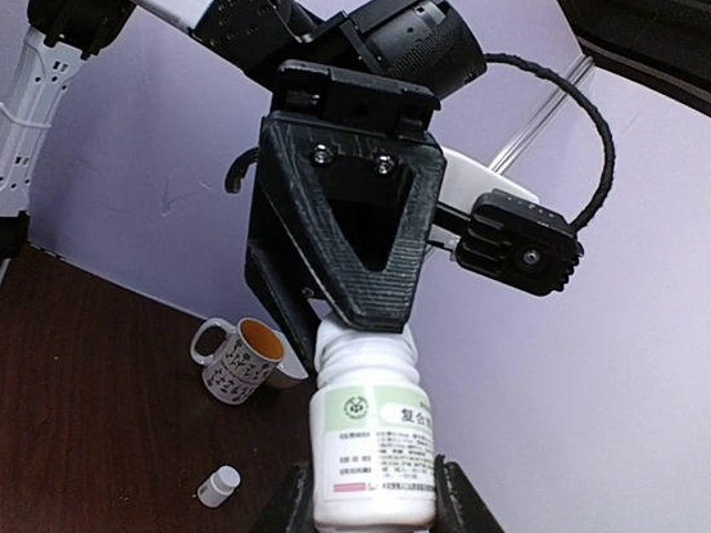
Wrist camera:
how far away is the point at 64,145 from the camera in this shot
Answer: 561 millimetres
Which object has the greater depth, the point at 107,174 or the point at 467,290?
Answer: the point at 467,290
What depth does the camera see the point at 576,522 at?
Answer: 543 millimetres
Depth reading at the point at 140,245?
Answer: 715 millimetres
Find the depth of the point at 297,91.
Answer: 156 millimetres
What's the distance from my viewpoint to the point at 98,174?
Answer: 611 millimetres
